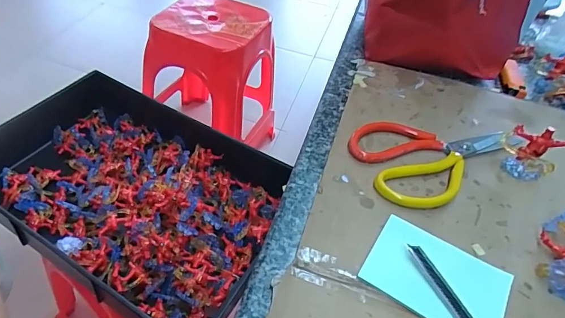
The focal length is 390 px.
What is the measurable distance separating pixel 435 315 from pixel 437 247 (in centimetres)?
5.9

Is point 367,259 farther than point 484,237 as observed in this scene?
No

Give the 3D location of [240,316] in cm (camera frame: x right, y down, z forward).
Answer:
(-3.1, 11.6, 28.1)

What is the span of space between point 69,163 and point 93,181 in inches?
2.90

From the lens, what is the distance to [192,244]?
1.794 ft

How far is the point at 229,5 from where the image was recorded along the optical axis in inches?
50.35

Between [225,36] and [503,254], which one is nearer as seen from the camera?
[503,254]

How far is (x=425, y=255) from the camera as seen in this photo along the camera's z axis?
0.323 meters

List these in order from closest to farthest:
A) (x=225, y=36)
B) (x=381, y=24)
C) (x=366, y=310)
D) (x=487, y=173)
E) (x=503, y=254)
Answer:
(x=366, y=310)
(x=503, y=254)
(x=487, y=173)
(x=381, y=24)
(x=225, y=36)

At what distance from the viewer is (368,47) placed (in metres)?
0.575

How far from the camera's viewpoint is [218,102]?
117.2 cm

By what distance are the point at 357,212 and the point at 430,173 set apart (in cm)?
9.7

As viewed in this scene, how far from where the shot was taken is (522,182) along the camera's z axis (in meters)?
0.433

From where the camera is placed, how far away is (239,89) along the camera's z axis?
1.147 metres

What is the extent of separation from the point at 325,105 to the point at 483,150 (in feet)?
0.566

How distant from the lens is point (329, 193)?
0.375m

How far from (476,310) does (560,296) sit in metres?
0.083

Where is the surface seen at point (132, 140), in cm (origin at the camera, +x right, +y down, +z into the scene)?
(-27.8, -3.4, 69.1)

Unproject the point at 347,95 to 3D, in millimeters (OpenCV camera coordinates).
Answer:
(77, -79, 503)

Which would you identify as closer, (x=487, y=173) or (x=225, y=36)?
(x=487, y=173)

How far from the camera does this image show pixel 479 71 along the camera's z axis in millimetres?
551

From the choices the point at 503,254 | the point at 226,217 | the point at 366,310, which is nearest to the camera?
the point at 366,310

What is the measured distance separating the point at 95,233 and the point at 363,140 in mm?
407
